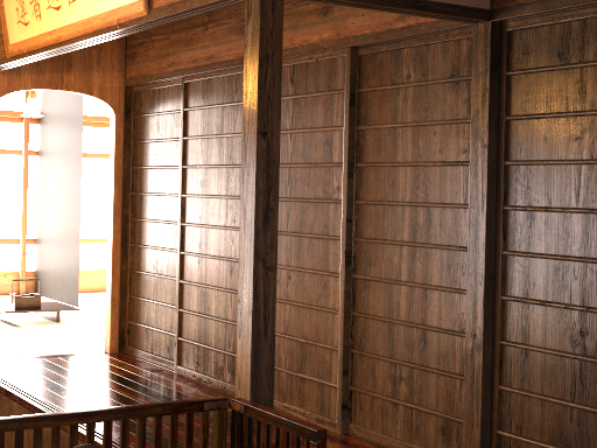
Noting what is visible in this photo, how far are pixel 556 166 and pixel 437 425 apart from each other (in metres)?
1.37

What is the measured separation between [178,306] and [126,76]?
1.88 metres

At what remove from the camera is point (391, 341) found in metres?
5.12

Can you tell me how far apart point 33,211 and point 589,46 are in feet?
42.7

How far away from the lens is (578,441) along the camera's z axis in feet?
13.5

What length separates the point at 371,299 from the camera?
5.26 meters

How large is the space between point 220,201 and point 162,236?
957 mm

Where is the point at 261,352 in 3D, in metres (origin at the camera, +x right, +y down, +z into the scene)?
(-0.14, 0.48, 3.87)

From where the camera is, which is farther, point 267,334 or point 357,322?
point 357,322

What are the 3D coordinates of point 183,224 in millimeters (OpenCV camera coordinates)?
(-767, 3, 6879)

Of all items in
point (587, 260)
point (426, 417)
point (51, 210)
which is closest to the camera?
point (587, 260)

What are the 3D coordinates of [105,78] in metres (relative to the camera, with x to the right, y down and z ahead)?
(-1.43, -1.08, 7.60)

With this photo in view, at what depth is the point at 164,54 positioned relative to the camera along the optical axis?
7.13 metres

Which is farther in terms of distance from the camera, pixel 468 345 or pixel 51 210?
pixel 51 210

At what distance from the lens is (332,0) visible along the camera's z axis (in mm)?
4041

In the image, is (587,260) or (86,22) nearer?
(587,260)

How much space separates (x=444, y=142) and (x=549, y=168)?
2.16ft

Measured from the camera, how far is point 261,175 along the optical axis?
151 inches

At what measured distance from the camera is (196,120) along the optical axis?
6773 millimetres

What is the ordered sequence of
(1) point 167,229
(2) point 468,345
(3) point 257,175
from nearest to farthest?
1. (3) point 257,175
2. (2) point 468,345
3. (1) point 167,229

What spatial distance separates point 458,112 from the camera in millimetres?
4710

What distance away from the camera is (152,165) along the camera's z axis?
744 cm

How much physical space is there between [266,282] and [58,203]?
7653 millimetres
